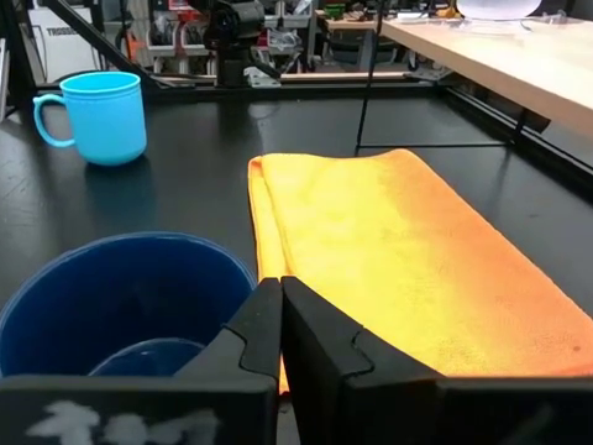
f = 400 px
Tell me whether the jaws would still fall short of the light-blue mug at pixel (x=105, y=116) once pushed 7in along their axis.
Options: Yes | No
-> Yes
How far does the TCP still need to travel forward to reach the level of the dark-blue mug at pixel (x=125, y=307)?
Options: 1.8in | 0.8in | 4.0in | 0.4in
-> 4.0in
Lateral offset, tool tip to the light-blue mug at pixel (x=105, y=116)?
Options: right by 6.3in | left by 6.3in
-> left by 6.3in
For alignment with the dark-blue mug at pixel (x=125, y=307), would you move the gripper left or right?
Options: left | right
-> left
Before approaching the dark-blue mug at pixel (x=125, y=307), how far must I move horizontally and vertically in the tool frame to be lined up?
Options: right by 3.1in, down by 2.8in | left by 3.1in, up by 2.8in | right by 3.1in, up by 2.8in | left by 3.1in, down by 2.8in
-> left by 3.1in, down by 2.8in
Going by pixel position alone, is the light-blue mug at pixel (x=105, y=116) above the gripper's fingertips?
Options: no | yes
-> yes
